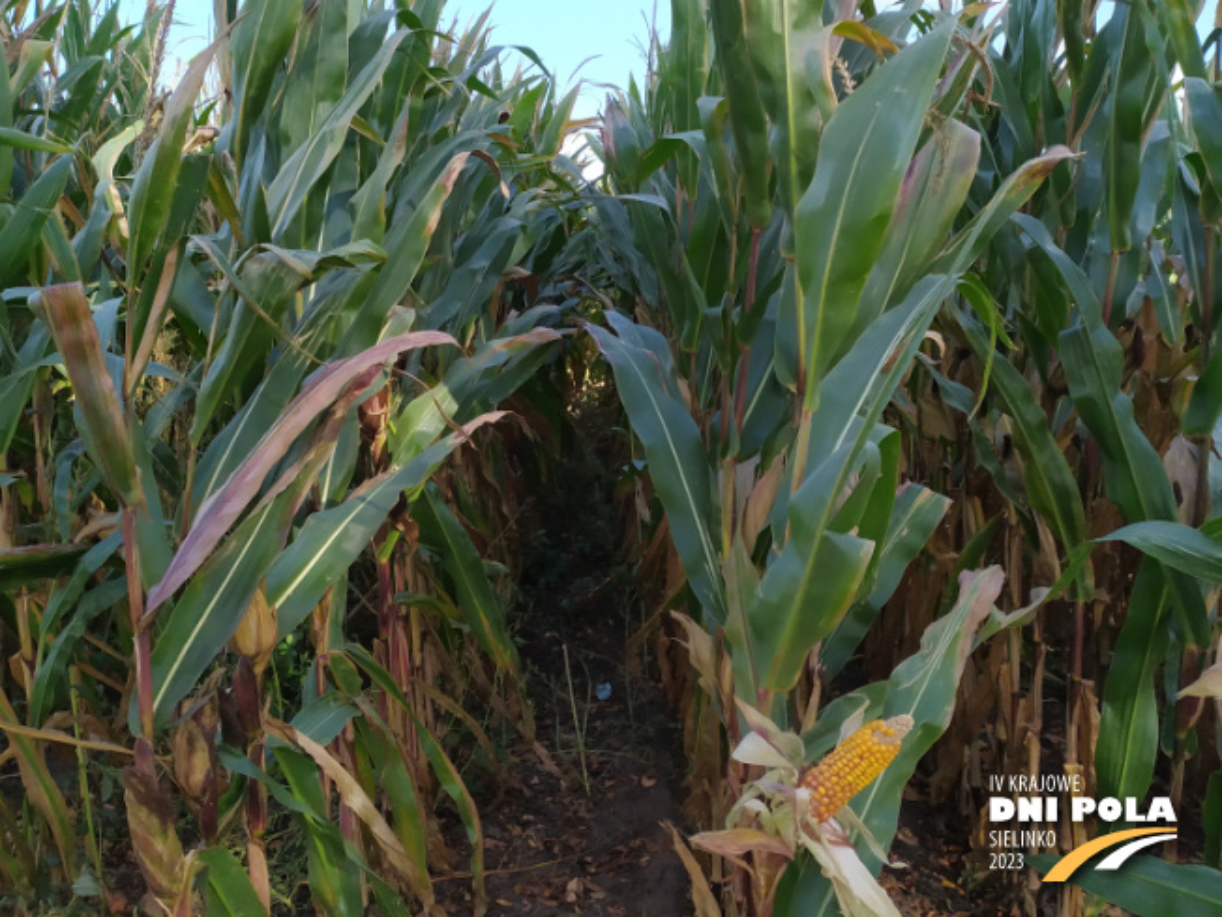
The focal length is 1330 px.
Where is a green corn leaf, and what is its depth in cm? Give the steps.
Position in the image: (859, 195)
Edge pixels: (806, 405), (949, 19)
Apparent span = √((949 − 806)² + (405 − 19)²) = 412 px
True span ≈ 46.0 cm
Depth = focal length × true span ÷ apparent span = 1330 × 46.0 ÷ 412 = 148.5 cm
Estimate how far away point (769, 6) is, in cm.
156.3
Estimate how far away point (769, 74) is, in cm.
159.2
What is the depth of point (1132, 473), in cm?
192.6
